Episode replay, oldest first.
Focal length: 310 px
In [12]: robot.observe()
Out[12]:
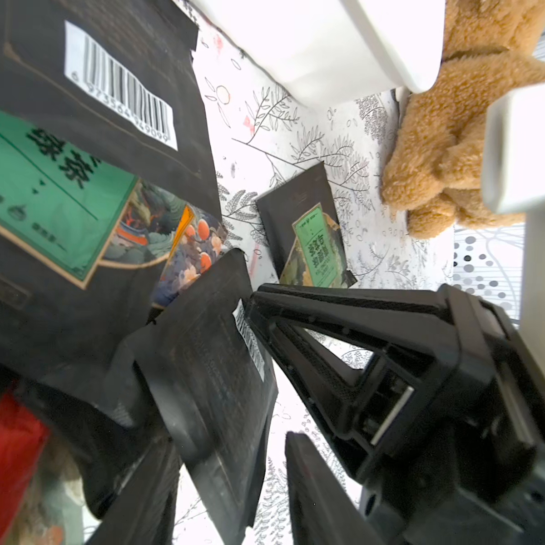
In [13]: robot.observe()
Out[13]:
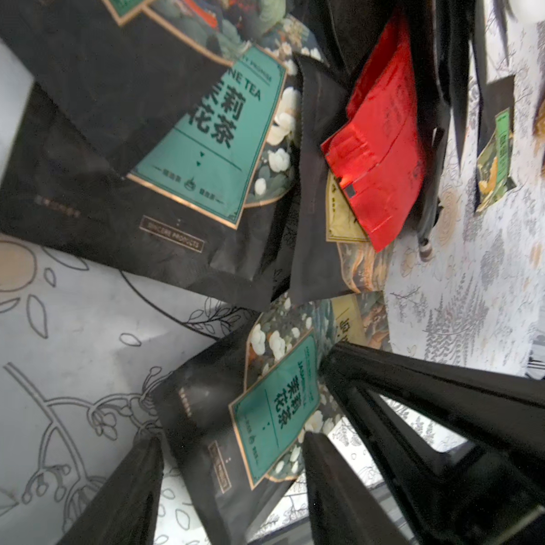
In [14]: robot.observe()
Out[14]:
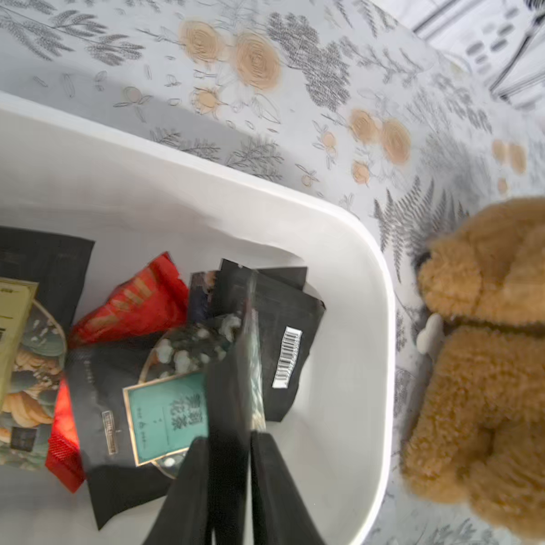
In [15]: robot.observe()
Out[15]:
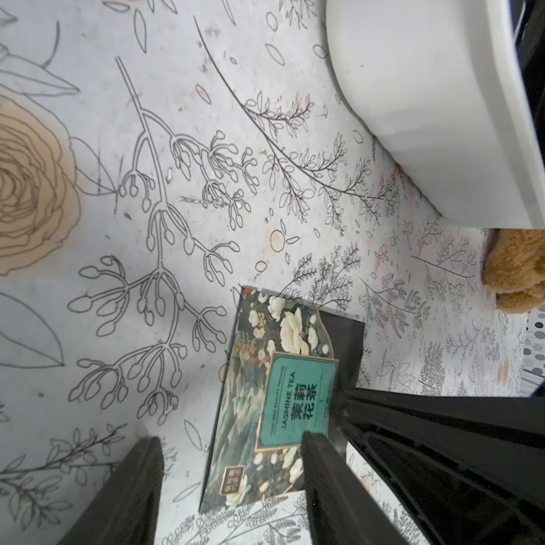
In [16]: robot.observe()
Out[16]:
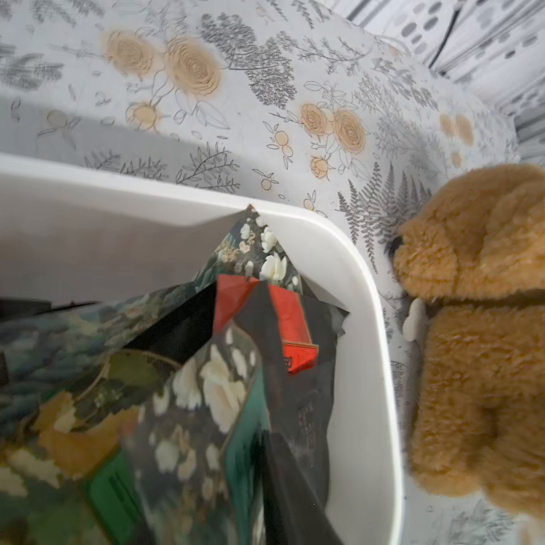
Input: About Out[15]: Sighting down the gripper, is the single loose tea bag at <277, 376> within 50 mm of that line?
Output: Yes.
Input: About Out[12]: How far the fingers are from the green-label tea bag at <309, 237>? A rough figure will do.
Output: 134 mm.
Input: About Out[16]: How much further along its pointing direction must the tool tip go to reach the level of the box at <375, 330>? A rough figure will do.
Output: 67 mm.
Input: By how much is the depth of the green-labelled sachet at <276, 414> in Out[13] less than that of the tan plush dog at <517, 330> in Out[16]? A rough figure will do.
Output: 94 mm.
